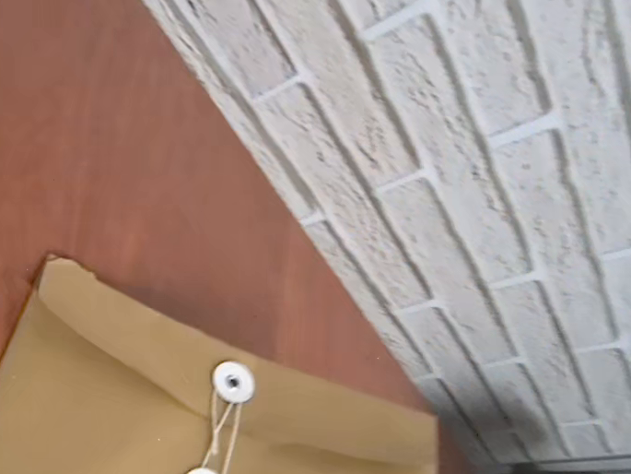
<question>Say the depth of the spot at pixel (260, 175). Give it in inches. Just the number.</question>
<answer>22.3</answer>
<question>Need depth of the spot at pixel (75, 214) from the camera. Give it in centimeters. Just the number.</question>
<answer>34.1</answer>
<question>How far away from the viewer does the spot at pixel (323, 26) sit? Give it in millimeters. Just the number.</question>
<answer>500</answer>
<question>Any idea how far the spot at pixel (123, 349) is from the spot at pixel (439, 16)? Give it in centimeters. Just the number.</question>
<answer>31.8</answer>
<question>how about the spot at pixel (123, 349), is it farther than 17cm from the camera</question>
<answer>Yep</answer>
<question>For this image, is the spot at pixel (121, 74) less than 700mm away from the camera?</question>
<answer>Yep</answer>
